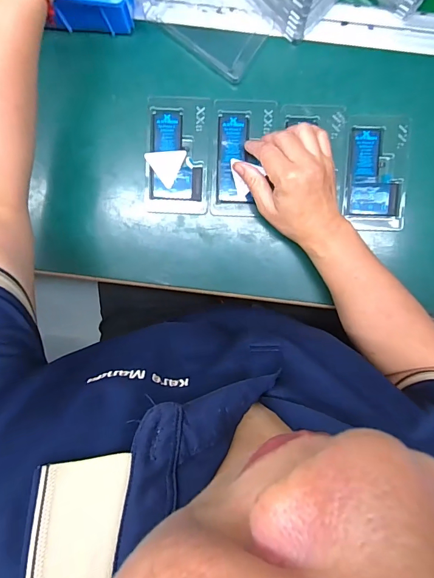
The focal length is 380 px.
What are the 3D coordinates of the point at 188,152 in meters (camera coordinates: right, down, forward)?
(-0.033, -0.158, 0.439)

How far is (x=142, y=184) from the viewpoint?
0.447 meters

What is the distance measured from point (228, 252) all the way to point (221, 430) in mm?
266

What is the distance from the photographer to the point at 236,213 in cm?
44.9

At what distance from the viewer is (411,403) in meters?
0.288

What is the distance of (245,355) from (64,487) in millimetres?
161

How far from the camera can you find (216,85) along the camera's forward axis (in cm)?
43.0

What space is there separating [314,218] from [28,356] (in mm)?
290

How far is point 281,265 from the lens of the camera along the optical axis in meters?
0.452

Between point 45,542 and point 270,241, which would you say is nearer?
point 45,542

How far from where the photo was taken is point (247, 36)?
1.395 feet

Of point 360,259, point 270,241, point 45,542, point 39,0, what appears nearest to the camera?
point 45,542

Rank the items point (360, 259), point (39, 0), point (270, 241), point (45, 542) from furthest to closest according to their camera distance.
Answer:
point (270, 241) → point (360, 259) → point (39, 0) → point (45, 542)

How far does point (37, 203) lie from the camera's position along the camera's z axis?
456 mm

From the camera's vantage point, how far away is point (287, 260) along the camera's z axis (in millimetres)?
450

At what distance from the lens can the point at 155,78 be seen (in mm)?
428

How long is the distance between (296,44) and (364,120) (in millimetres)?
114

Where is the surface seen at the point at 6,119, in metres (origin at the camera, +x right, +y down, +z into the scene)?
(-0.178, -0.144, 0.325)

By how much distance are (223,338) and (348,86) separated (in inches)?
12.73

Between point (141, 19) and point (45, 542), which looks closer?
point (45, 542)

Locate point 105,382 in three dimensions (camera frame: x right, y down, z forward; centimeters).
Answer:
(-7.6, 6.4, 25.9)

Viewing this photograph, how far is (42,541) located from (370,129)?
469 millimetres

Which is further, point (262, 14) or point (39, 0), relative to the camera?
point (262, 14)
